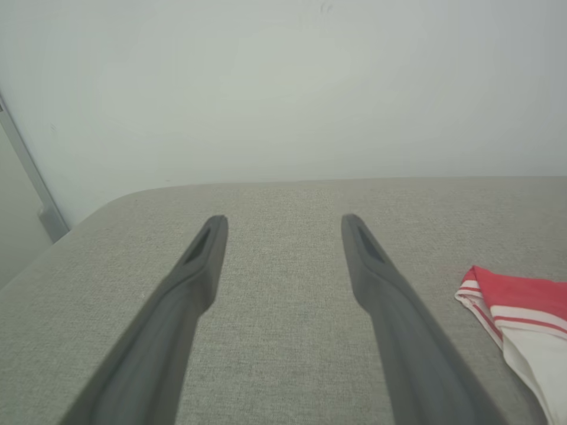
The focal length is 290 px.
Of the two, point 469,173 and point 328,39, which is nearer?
point 328,39

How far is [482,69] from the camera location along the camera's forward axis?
1.651 feet

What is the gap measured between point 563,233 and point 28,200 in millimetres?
1047

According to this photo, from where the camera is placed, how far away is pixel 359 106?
567 millimetres

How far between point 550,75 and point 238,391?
0.714 m

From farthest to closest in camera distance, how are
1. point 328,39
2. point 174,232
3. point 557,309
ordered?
point 328,39
point 174,232
point 557,309

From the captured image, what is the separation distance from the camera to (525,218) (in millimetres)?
320

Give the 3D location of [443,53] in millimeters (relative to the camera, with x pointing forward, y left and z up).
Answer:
(498, -293, 291)

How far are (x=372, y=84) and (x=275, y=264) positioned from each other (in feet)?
1.403

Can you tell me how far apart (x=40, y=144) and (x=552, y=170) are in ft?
3.918

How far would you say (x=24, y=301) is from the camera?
0.304 m

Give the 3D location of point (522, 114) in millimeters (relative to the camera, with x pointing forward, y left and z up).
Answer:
(534, -476, 194)

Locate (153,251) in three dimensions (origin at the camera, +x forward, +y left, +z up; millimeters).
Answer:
(342, 150, -45)

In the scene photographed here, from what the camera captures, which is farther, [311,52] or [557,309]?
[311,52]

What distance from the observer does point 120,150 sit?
0.691 metres

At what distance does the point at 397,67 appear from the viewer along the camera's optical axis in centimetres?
52.0

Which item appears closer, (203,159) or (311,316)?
(311,316)

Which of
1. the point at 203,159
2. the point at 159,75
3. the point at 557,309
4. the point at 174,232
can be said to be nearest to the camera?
the point at 557,309

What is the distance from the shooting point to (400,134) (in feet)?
1.923

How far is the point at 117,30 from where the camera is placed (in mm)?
547

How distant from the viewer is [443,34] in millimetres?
482

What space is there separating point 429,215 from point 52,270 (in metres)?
0.455

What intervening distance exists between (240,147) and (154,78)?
0.220 meters
